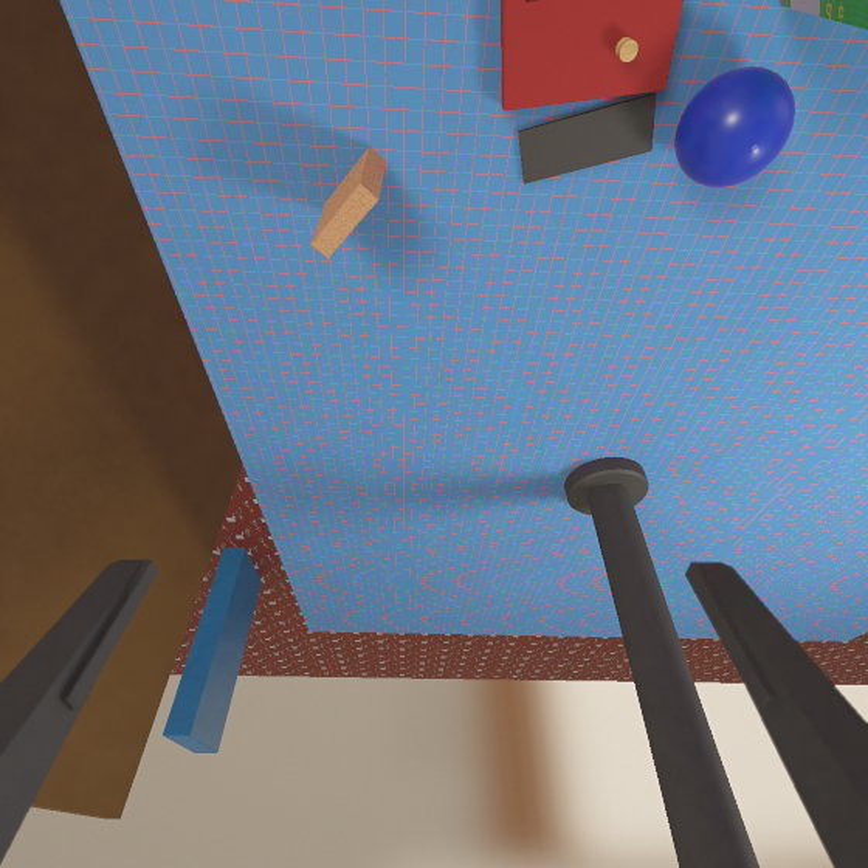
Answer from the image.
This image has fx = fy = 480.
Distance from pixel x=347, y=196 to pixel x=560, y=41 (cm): 14
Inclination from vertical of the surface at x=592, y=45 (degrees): 90
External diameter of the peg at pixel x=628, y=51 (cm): 1
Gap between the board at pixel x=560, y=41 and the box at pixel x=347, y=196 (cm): 8
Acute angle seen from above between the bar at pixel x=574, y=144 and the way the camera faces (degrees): 76
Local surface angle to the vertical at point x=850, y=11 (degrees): 0
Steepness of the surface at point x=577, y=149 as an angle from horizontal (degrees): 0
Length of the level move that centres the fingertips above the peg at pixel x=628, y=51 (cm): 11
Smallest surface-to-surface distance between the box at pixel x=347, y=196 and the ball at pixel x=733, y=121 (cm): 17
